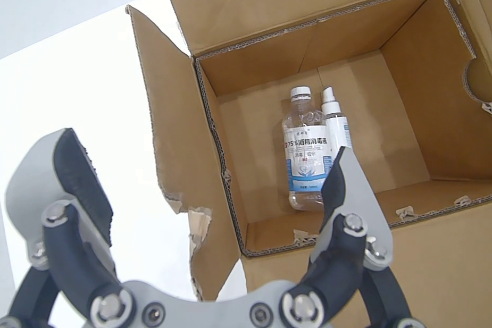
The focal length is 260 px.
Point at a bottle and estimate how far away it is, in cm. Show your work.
Pixel: (308, 154)
Edges: (302, 86), (313, 210)
Size in the image = √((313 - 302)² + (210 - 86)²) = 124 px
Physical size ≈ 18.3 cm
Depth = focal length × physical size / size in the image = 260 × 18.3 / 124 = 38.4 cm
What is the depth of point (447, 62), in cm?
29.1
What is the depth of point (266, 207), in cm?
41.0
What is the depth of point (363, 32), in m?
0.34
